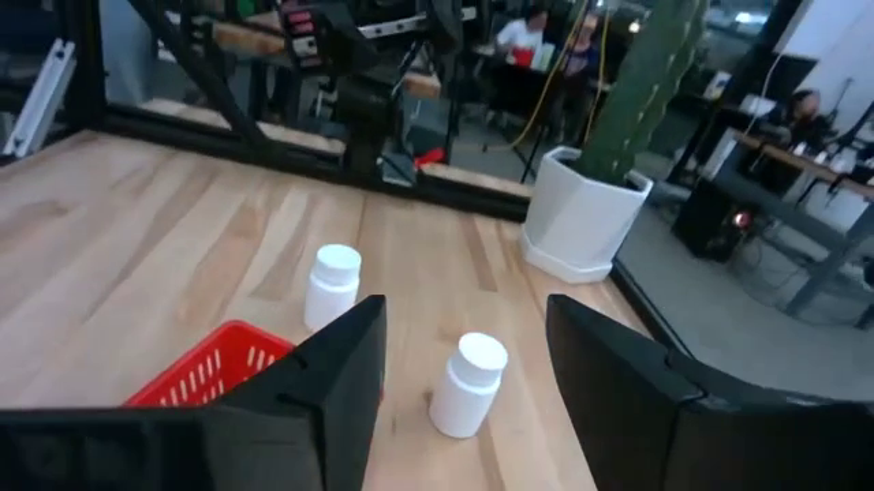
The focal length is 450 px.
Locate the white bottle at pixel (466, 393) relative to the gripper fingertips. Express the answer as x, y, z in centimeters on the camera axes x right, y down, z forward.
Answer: (1.0, 8.5, 19.4)
